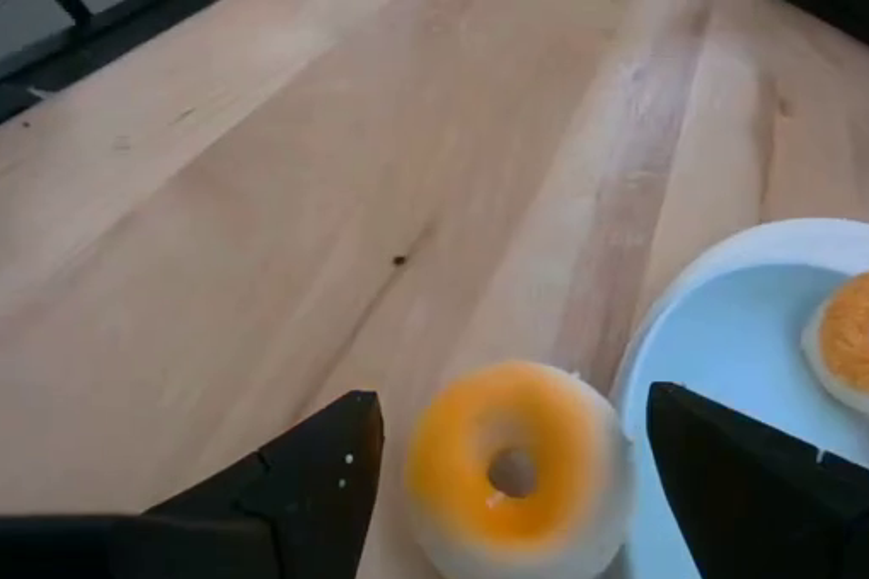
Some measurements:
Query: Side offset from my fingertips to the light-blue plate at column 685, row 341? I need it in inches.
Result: 2.0 right
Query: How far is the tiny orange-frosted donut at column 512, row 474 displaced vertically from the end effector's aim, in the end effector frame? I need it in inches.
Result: 0.5 down
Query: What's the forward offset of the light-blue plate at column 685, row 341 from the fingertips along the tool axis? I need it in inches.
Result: 1.7
